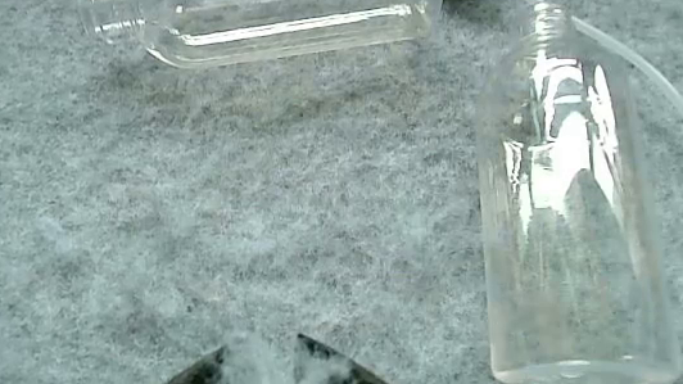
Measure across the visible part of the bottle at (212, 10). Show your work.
Actual span ~ 13.0 cm
Edge pixels: (80, 10), (439, 10)
Apparent span = 439 - 80 = 359 px
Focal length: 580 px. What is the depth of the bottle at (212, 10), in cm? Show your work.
Distance = focal length * actual span / apparent span = 580 * 13.0 / 359 = 21.0 cm
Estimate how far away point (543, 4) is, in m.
0.203
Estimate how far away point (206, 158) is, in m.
0.189
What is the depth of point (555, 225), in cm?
15.1
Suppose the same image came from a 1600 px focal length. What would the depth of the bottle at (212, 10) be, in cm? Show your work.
Distance = focal length * actual span / apparent span = 1600 * 13.0 / 359 = 57.9 cm
